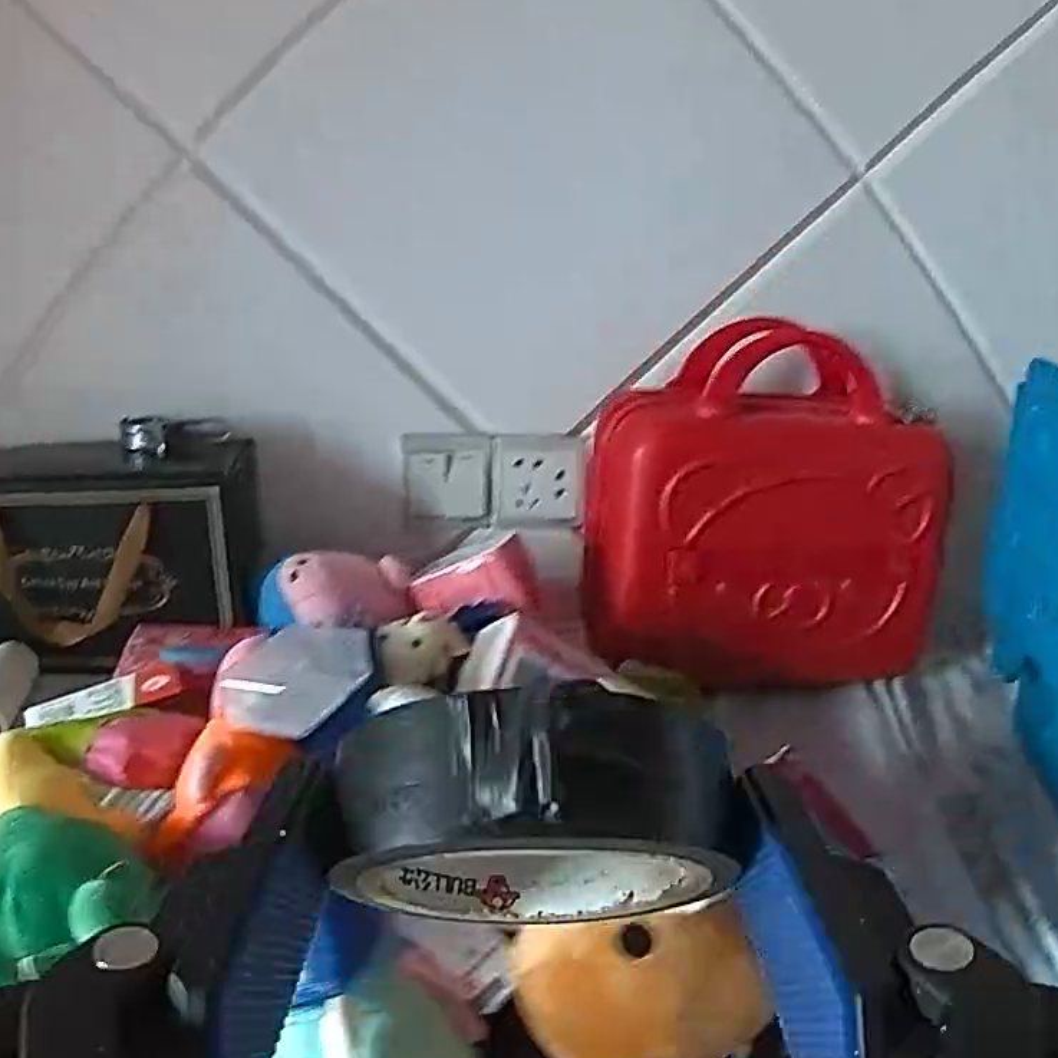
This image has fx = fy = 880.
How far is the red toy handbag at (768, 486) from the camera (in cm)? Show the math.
True size ≈ 29.0 cm
Opposite edges: (760, 683), (776, 319)
Size in pixels = √((776 - 760)² + (683 - 319)²) = 364 px
Depth = focal length · true size / size in pixels = 880 · 29.0 / 364 = 70.1 cm
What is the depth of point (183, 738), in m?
0.50
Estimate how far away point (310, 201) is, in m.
0.69
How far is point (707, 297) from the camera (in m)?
0.75
